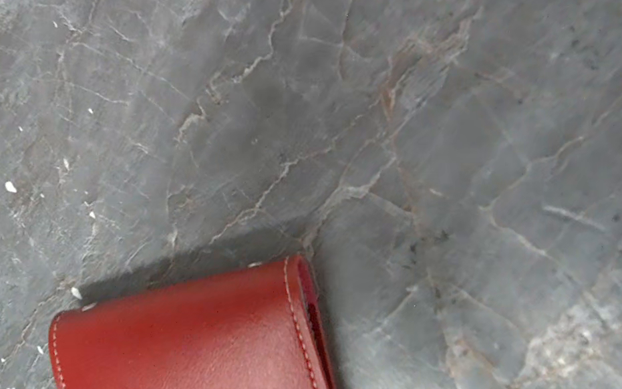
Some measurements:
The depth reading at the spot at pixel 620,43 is 14cm.
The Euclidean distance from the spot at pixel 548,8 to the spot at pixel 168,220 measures 15cm.
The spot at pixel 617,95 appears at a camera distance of 14cm.
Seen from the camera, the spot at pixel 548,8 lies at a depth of 14cm.
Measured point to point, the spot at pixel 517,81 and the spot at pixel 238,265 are 11cm apart.
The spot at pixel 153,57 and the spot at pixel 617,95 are 16cm apart.
